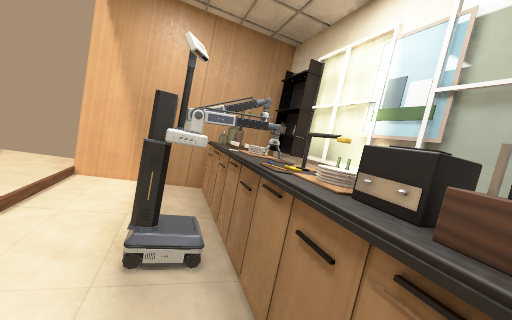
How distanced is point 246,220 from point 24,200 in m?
2.346

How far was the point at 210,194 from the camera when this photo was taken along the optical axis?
126.68 inches

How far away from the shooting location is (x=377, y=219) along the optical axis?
75.1 cm

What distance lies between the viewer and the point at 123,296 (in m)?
1.346

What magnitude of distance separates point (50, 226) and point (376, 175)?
2.518 m

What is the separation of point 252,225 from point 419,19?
2.399 meters

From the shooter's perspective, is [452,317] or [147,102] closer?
[452,317]

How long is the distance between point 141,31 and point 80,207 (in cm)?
270.8

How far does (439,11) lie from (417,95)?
0.741 m

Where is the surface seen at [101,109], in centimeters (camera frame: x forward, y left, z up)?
(343.3, 236.7, 77.4)

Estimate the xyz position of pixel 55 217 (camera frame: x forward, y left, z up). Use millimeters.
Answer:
(2080, 1862, -534)

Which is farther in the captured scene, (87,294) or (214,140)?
(214,140)

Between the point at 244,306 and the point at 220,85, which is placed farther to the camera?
the point at 220,85

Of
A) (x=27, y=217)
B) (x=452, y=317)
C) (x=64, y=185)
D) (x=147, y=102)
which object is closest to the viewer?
(x=452, y=317)

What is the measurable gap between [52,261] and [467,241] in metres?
2.182

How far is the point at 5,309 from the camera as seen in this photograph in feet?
3.669

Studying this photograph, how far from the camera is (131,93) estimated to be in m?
3.534

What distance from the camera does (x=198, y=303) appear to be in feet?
4.630

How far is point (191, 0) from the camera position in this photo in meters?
3.500

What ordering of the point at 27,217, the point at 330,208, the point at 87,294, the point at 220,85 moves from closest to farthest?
the point at 330,208 → the point at 87,294 → the point at 27,217 → the point at 220,85

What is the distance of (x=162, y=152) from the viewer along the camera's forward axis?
1.628 meters

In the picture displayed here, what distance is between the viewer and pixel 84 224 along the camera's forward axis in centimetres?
206.3

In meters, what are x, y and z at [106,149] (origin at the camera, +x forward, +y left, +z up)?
(3.536, 2.359, 0.166)
